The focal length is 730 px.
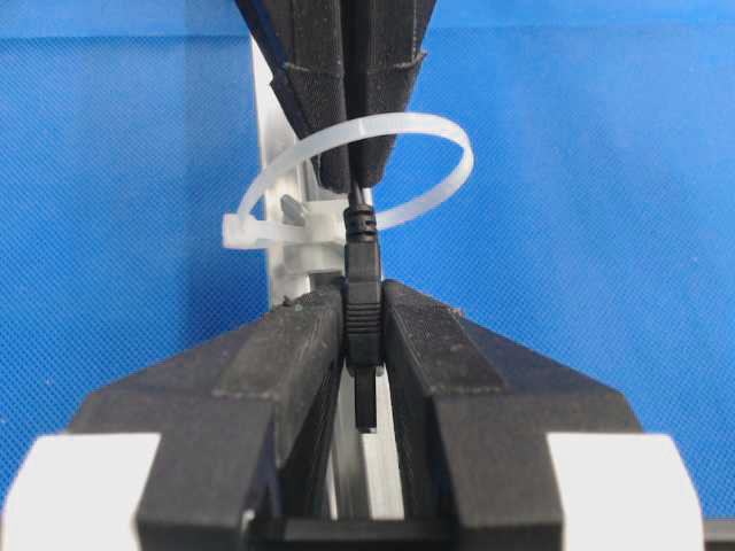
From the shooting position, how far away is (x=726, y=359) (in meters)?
0.21

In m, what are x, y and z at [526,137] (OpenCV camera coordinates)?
(0.057, -0.044, 0.241)

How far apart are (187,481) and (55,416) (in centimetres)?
13.9

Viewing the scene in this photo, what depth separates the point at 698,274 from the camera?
8.72 inches

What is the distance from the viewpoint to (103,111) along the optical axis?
23.1 centimetres

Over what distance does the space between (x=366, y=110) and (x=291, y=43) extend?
21 millimetres

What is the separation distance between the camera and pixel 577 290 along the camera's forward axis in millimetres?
216

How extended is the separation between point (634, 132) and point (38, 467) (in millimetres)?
226

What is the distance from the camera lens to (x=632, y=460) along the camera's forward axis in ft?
0.22

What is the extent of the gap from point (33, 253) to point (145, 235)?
3.1 centimetres

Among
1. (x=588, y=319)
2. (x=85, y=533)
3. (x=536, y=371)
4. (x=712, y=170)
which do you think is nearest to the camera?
(x=85, y=533)

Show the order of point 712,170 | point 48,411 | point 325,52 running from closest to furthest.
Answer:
point 325,52 → point 48,411 → point 712,170

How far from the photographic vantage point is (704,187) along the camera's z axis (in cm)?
23.7

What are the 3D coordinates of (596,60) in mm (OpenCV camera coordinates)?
(86, -75, 258)

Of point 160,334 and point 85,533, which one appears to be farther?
point 160,334

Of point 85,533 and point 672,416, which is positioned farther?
point 672,416

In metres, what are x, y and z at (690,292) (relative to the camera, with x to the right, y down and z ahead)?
(0.101, 0.006, 0.219)

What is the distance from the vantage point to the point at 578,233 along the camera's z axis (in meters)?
0.23

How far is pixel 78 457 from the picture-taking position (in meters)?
0.07

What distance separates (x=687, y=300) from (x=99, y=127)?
18.7 centimetres

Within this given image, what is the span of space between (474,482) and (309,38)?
8.8 cm

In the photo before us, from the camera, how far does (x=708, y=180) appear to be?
0.24 metres

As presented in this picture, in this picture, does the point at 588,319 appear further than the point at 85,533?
Yes
